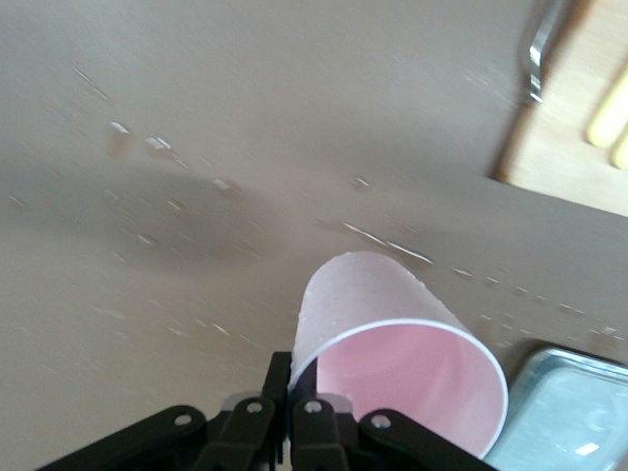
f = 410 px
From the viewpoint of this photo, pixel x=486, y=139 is 31 centimeters away.
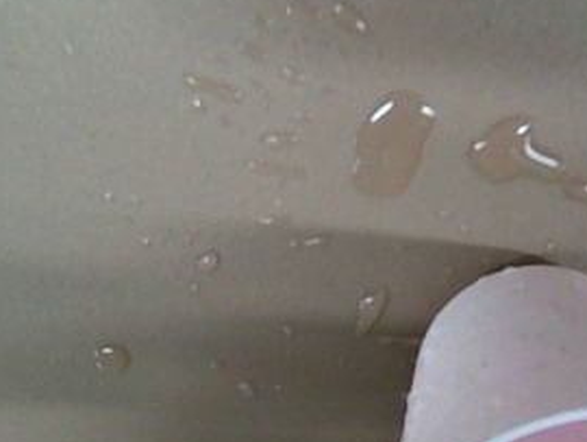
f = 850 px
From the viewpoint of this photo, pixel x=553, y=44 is 19 centimeters away.
